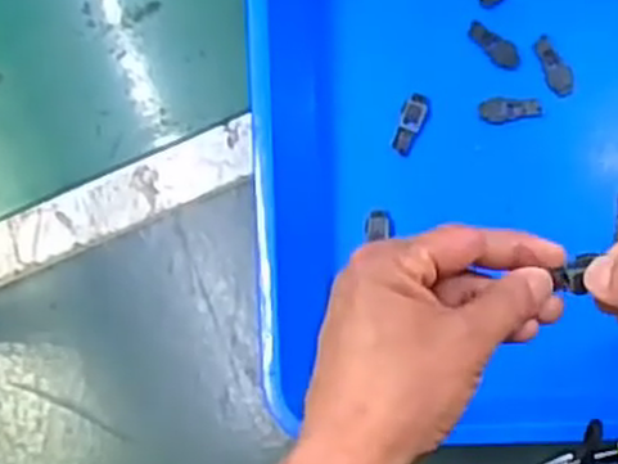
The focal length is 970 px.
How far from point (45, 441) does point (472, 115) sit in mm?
353

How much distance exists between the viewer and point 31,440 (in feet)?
2.235

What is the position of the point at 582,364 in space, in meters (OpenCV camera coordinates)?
(0.172, 0.083, 0.591)

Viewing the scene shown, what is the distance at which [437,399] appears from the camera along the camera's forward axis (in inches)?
15.06

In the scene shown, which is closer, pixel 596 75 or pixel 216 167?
pixel 596 75

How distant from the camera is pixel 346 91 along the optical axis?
2.094 feet

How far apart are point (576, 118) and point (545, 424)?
0.638 feet

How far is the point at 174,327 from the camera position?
0.669 meters

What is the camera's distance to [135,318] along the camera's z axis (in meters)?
0.682

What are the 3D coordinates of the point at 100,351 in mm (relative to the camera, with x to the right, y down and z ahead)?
(-134, 81, 684)

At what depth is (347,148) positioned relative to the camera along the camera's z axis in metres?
0.636

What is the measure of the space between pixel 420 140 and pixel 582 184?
0.107m

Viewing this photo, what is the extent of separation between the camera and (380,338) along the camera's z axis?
392 millimetres

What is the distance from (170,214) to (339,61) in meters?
0.153

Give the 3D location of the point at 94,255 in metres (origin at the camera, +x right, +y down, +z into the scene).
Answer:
(-0.139, 0.017, 0.697)

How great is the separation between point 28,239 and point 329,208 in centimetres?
21.4

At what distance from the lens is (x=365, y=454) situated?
0.372m

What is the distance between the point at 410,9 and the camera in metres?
0.628

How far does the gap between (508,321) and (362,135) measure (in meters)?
0.244
